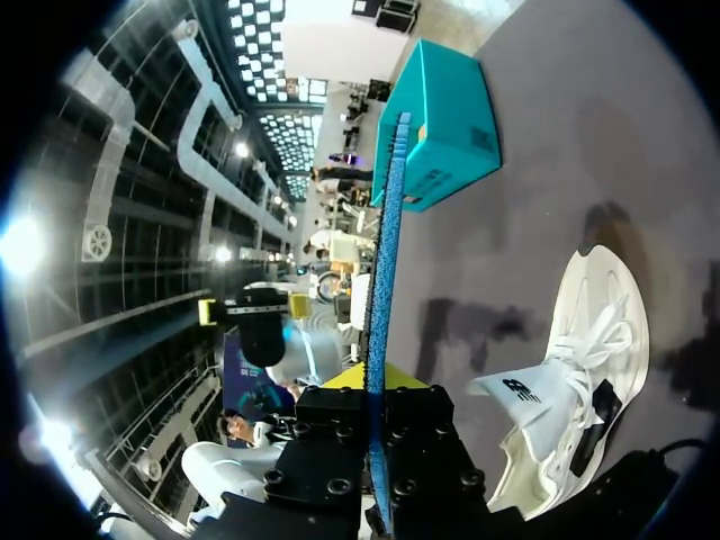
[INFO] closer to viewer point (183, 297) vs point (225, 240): Point (183, 297)
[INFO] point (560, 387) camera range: 0.1 m
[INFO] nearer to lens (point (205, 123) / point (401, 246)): Point (401, 246)
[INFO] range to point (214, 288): 6.1 m
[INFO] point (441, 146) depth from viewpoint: 0.3 m
